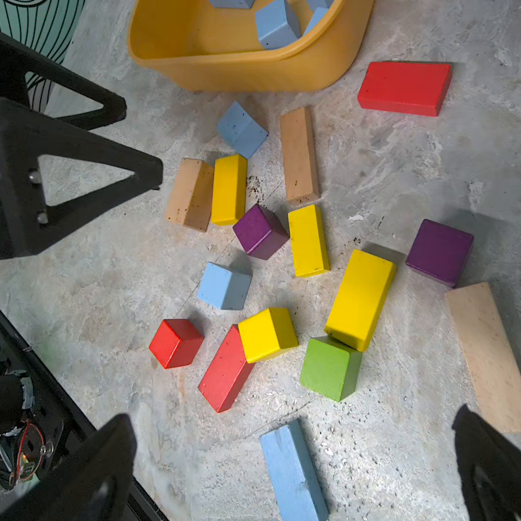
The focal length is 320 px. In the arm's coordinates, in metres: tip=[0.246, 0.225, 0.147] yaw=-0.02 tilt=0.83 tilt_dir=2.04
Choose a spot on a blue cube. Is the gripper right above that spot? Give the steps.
Blue cube: at (241, 133)
Where the gripper would land: (385, 377)
Offset right in the image ~ -0.105 m
Offset up in the image ~ 0.185 m
Image right, in the arm's axes = (cos(yaw), sin(yaw)) = (cos(-0.02), sin(-0.02)) = (1.000, -0.020)
Image up, in the arm's axes = (-sin(yaw), cos(yaw)) = (0.020, 1.000)
Move = offset right * image right + offset up * image up = -0.105 * (1.000, -0.020) + 0.185 * (0.020, 1.000) = (-0.101, 0.187) m
Target = tip + move = (0.246, 0.225) + (-0.101, 0.187) = (0.145, 0.412) m
Distance to move = sqrt((-0.101)**2 + 0.187**2) = 0.213 m
Lined up (within 0.02 m)? 0.213 >= 0.02, so no
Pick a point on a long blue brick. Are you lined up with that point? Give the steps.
Long blue brick: at (299, 497)
Where the gripper would land: (385, 377)
Offset right in the image ~ -0.060 m
Offset up in the image ~ -0.074 m
Image right, in the arm's axes = (cos(yaw), sin(yaw)) = (cos(-0.02), sin(-0.02)) = (1.000, -0.020)
Image up, in the arm's axes = (-sin(yaw), cos(yaw)) = (0.020, 1.000)
Move = offset right * image right + offset up * image up = -0.060 * (1.000, -0.020) + (-0.074) * (0.020, 1.000) = (-0.061, -0.073) m
Target = tip + move = (0.246, 0.225) + (-0.061, -0.073) = (0.185, 0.152) m
Distance to move = sqrt((-0.061)**2 + (-0.073)**2) = 0.095 m
Lined up (within 0.02 m)? 0.095 >= 0.02, so no
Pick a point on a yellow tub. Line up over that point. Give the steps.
Yellow tub: at (197, 43)
Where the gripper would land: (385, 377)
Offset right in the image ~ -0.186 m
Offset up in the image ~ 0.324 m
Image right, in the arm's axes = (cos(yaw), sin(yaw)) = (cos(-0.02), sin(-0.02)) = (1.000, -0.020)
Image up, in the arm's axes = (-sin(yaw), cos(yaw)) = (0.020, 1.000)
Move = offset right * image right + offset up * image up = -0.186 * (1.000, -0.020) + 0.324 * (0.020, 1.000) = (-0.180, 0.328) m
Target = tip + move = (0.246, 0.225) + (-0.180, 0.328) = (0.066, 0.553) m
Distance to move = sqrt((-0.180)**2 + 0.328**2) = 0.374 m
Lined up already (within 0.02 m)? 0.374 >= 0.02, so no
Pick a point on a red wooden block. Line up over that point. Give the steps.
Red wooden block: at (402, 87)
Where the gripper would land: (385, 377)
Offset right in the image ~ 0.027 m
Offset up in the image ~ 0.190 m
Image right, in the arm's axes = (cos(yaw), sin(yaw)) = (cos(-0.02), sin(-0.02)) = (1.000, -0.020)
Image up, in the arm's axes = (-sin(yaw), cos(yaw)) = (0.020, 1.000)
Move = offset right * image right + offset up * image up = 0.027 * (1.000, -0.020) + 0.190 * (0.020, 1.000) = (0.031, 0.189) m
Target = tip + move = (0.246, 0.225) + (0.031, 0.189) = (0.277, 0.414) m
Distance to move = sqrt(0.031**2 + 0.189**2) = 0.192 m
Lined up already (within 0.02 m)? 0.192 >= 0.02, so no
